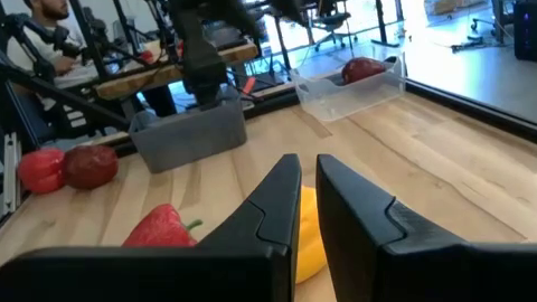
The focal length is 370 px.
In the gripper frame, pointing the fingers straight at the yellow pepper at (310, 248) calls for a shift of 1.6 centimeters right and 16.5 centimeters down.
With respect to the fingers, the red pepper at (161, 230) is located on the left.
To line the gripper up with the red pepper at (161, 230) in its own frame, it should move 12.3 centimeters left and 16.9 centimeters down.
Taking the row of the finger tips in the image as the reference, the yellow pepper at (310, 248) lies below it.
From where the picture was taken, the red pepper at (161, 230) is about 34.6 centimeters away.
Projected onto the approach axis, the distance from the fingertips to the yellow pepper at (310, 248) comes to 16.0 centimeters.
